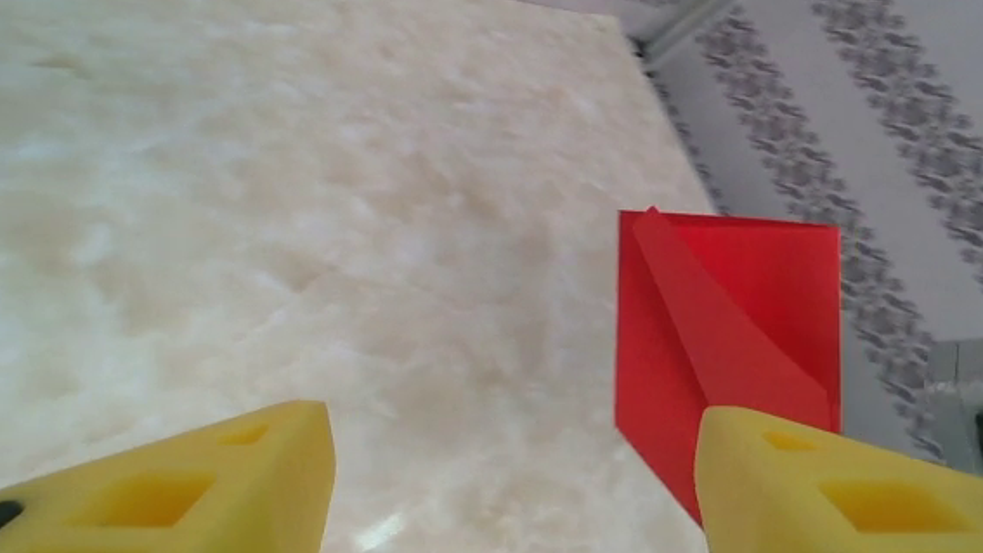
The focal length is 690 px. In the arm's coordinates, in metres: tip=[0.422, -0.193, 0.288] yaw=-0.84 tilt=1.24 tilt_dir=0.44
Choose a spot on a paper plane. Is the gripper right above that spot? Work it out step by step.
Paper plane: at (730, 340)
Spot straight below the gripper: below the image
Offset right in the image: about 0.143 m
Offset up in the image: about 0.080 m
Image right, in the arm's axes = (cos(yaw), sin(yaw)) = (cos(-0.84), sin(-0.84)) = (0.667, -0.745)
Image up, in the arm's axes = (-sin(yaw), cos(yaw)) = (0.745, 0.667)
Move = offset right * image right + offset up * image up = 0.143 * (0.667, -0.745) + 0.080 * (0.745, 0.667) = (0.155, -0.053) m
New position = tip + move = (0.422, -0.193) + (0.155, -0.053) = (0.577, -0.246) m
Distance to move = sqrt(0.155^2 + (-0.053)^2) = 0.164 m
Lined up (within 0.02 m)? 0.164 >= 0.02, so no
